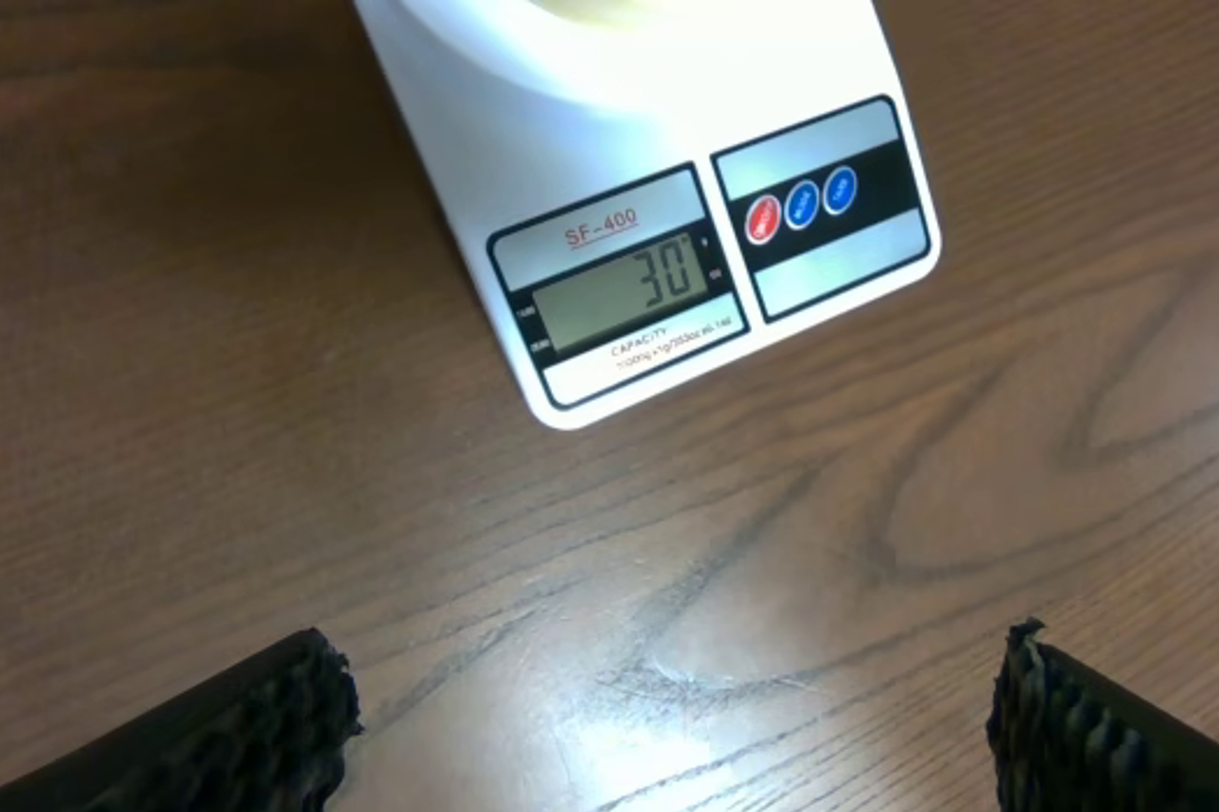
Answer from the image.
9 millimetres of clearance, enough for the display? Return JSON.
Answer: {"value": false}
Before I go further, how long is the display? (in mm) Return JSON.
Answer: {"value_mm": 51}
